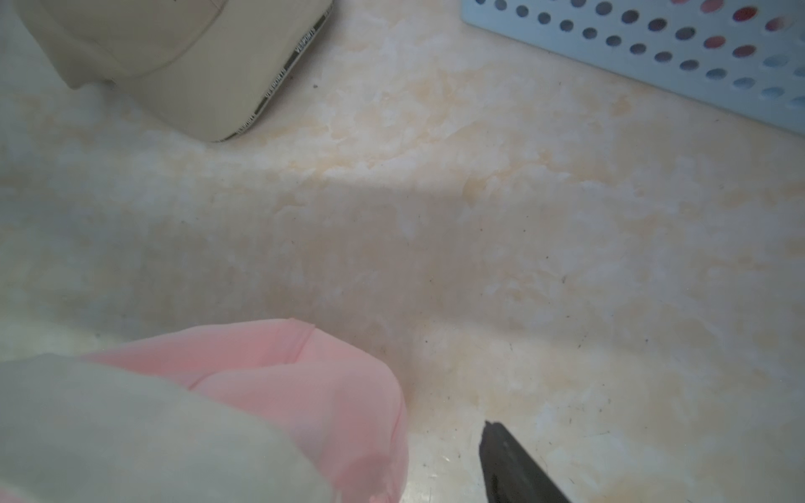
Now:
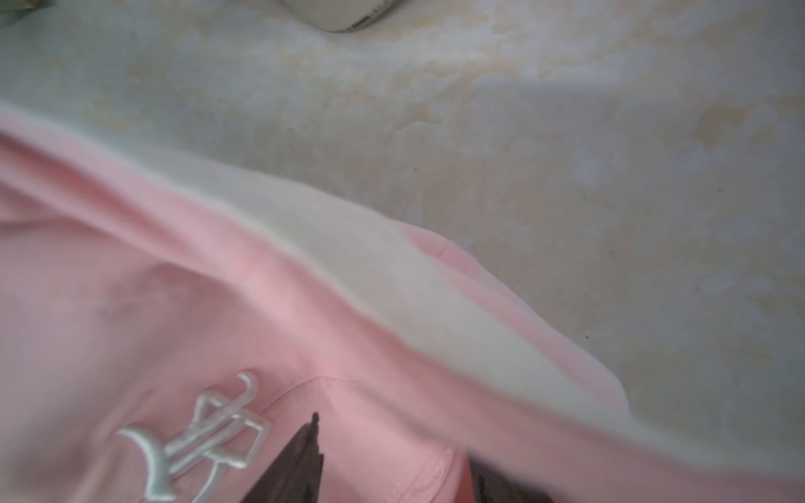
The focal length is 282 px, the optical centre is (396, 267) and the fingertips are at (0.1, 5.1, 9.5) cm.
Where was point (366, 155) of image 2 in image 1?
[252, 236]
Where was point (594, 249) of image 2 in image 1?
[419, 280]
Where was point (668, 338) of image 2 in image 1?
[471, 329]
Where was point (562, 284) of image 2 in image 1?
[405, 308]
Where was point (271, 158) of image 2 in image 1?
[168, 248]
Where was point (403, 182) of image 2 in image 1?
[285, 253]
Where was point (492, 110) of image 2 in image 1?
[340, 192]
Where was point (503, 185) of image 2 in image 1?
[356, 245]
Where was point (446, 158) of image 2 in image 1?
[314, 231]
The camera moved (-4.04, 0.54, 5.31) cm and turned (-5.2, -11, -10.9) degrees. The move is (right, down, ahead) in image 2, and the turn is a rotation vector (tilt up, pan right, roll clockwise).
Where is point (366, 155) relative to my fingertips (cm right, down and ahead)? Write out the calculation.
Match in image 1: (252, 236)
Lens distortion: small
With the camera's turn undone = (252, 236) rotated by (5.2, 11, 10.9) degrees = (323, 193)
Disparity in x = 323 - 366 = -43 px
Pixels from centre = 323 - 396 = -73 px
Depth = (focal length * move right - pixels from centre * move ahead) / disparity = (282 * (-4.04) - (-73) * 5.31) / (-43) = (-1139.28 - (-387.63)) / (-43) = -751.65 / (-43) = 17.5 cm
Right of the camera ≈ -1.9 cm
Down from the camera ≈ -6.5 cm
Offset = (right, down, depth) - fingertips = (-1.9, -6.5, 17.5) - (0.1, 5.1, 9.5) = (-2.0, -11.6, 8.0) cm
Is that point where the fingertips would close? no
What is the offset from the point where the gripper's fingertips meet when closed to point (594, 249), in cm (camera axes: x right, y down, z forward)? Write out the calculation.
Match in image 1: (419, 280)
Lens distortion: small
With the camera's turn undone = (419, 280) rotated by (5.2, 11, 10.9) degrees = (474, 264)
Disparity in x = 474 - 594 = -120 px
Pixels from centre = 474 - 396 = 78 px
Depth = (focal length * move right - pixels from centre * move ahead) / disparity = (282 * (-4.04) - 78 * 5.31) / (-120) = (-1139.28 - 414.18) / (-120) = -1553.46 / (-120) = 12.9 cm
Right of the camera = (x - centre x) * depth / focal length = (594 - 396) * 12.9 / 282 = 9.1 cm
Down from the camera = (y - centre y) * depth / focal length = (249 - 267) * 12.9 / 282 = -0.8 cm
Offset = (right, down, depth) - fingertips = (9.1, -0.8, 12.9) - (0.1, 5.1, 9.5) = (9.0, -5.9, 3.4) cm
Is that point where the fingertips would close? no
